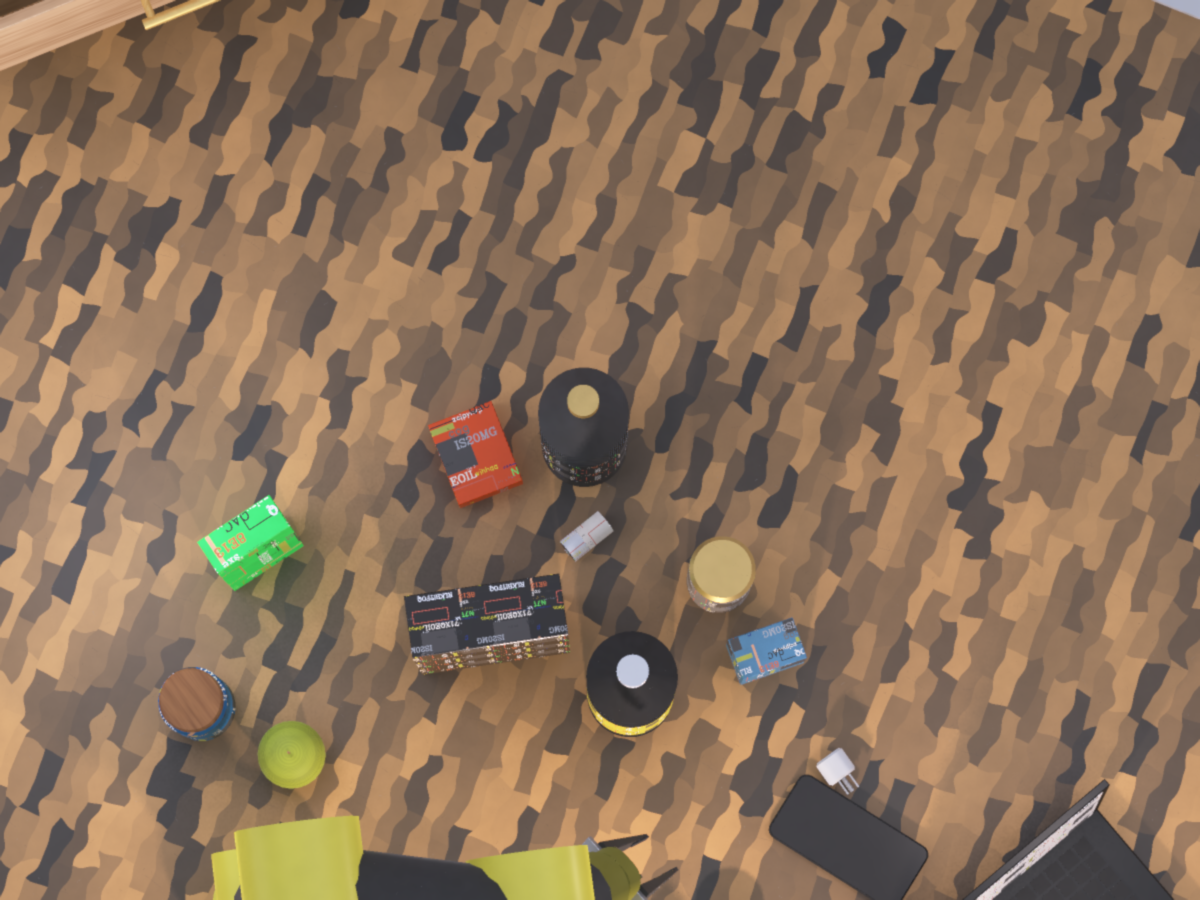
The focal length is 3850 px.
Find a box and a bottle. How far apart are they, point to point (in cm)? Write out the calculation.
Box: pixel (487, 624), depth ≈ 371.0 cm
Bottle: pixel (583, 426), depth ≈ 367.1 cm
Gap across the image ≈ 21.2 cm
Depth gap = 371.0 − 367.1 = 3.9 cm
Total distance = √(gap across the image² + depth gap²) = √(21.2² + 3.9²) = 21.6 cm
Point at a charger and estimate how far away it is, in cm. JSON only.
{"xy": [837, 769], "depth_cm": 387.8}
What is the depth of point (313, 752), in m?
3.852
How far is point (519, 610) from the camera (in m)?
3.712
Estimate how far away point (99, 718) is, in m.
3.911
